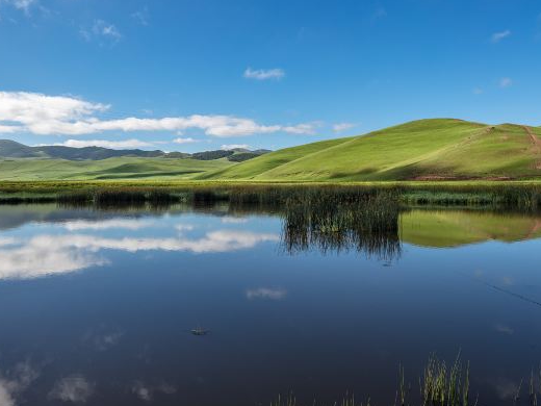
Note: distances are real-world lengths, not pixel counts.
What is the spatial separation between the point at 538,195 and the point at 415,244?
86.8 ft

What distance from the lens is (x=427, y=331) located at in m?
10.8

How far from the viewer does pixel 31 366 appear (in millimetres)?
8913

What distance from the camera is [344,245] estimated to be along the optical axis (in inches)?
910

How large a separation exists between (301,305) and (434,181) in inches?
2432

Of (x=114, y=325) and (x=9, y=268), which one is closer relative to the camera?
(x=114, y=325)

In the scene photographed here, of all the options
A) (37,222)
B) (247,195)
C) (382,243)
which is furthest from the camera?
(247,195)

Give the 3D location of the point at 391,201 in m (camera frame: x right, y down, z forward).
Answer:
(8.63, -0.08, 31.45)

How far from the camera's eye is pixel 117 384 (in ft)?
26.5

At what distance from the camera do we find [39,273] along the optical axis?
17.5 metres

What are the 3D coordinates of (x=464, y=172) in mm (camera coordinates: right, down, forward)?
(31895, -4971, 72658)

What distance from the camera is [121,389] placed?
25.8 ft

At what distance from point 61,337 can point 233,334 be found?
4.14 m

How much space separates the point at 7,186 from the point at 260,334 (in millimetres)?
77351

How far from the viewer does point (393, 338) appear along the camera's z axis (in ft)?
33.7

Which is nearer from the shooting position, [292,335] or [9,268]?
[292,335]

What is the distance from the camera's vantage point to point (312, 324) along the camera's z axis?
11412 mm

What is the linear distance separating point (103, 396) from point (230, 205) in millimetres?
42668

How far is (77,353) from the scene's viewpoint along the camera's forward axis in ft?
31.6

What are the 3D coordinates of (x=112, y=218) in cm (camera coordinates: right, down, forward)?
(-1317, 130, 3696)

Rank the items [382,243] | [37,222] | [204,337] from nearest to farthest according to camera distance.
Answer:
[204,337] < [382,243] < [37,222]

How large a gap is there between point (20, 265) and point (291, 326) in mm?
13483

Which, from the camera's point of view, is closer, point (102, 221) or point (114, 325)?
point (114, 325)
